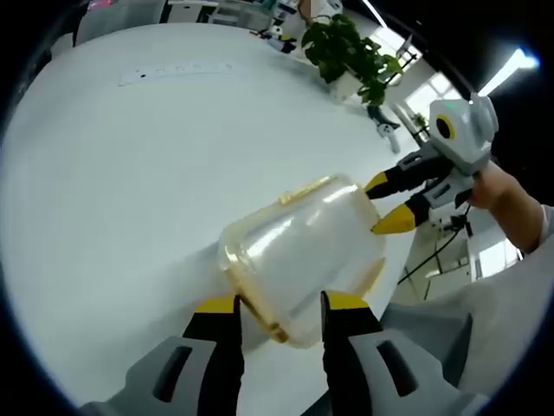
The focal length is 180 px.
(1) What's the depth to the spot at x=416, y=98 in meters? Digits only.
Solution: 3.112
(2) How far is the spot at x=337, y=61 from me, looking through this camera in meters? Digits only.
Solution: 0.416
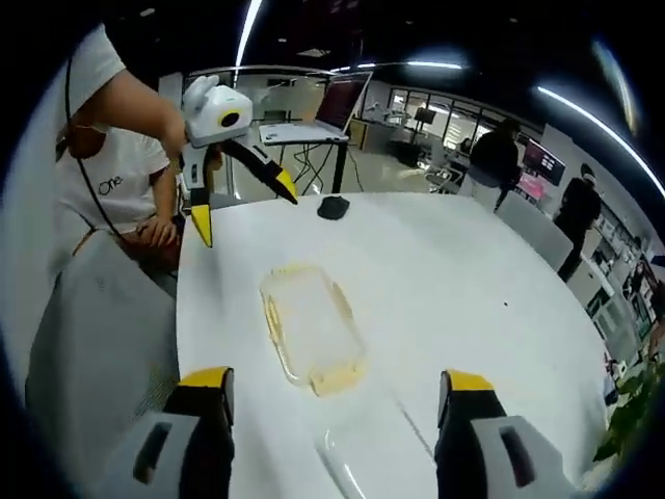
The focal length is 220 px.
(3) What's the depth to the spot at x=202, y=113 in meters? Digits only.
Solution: 0.166
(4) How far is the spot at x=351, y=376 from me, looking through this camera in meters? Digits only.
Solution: 0.239
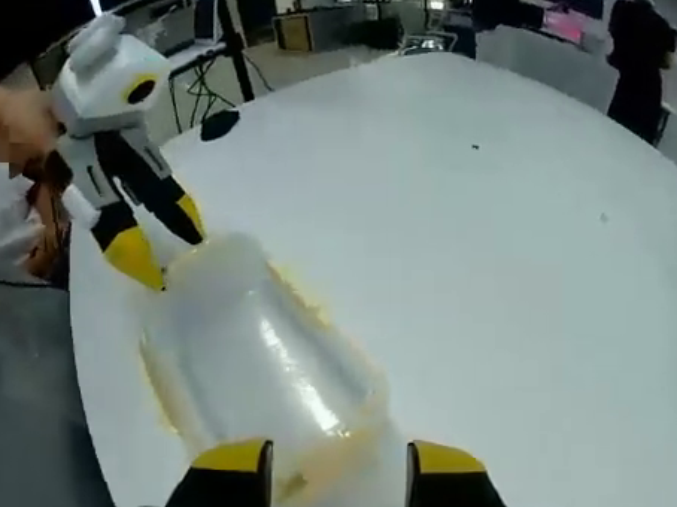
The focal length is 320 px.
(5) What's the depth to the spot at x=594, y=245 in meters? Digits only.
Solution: 0.273
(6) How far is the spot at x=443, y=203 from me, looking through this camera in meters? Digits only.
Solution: 0.334
